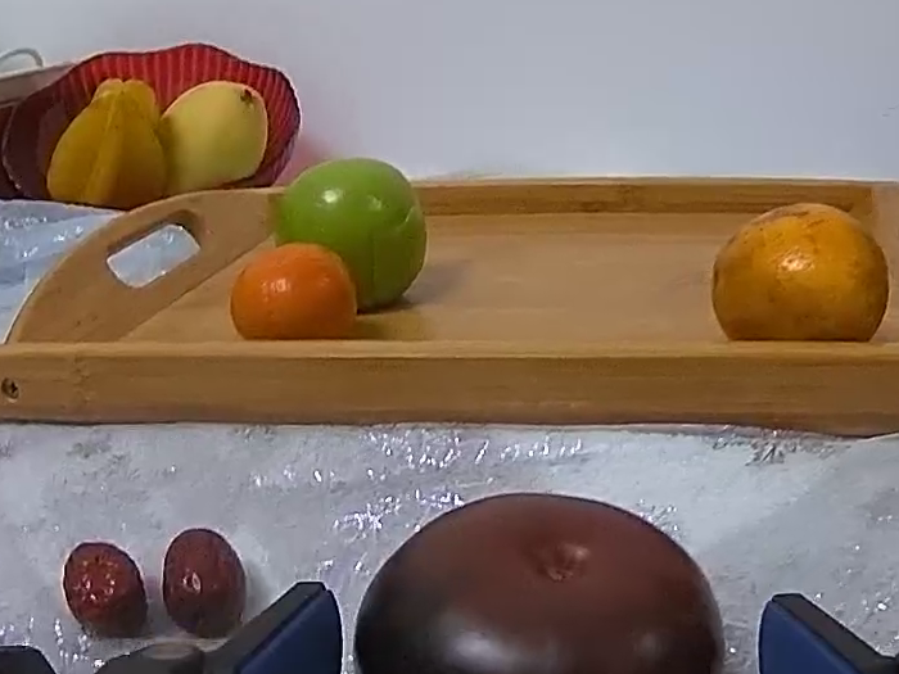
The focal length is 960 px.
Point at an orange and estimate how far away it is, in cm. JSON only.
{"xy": [802, 272], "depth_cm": 25.9}
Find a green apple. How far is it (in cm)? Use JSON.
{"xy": [352, 227], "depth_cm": 33.7}
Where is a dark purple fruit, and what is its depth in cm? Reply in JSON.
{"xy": [538, 659], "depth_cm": 14.2}
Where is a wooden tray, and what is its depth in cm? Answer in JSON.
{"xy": [529, 375], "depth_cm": 26.3}
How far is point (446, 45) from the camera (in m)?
0.730
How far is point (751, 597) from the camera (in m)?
0.204
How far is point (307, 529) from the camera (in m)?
0.235
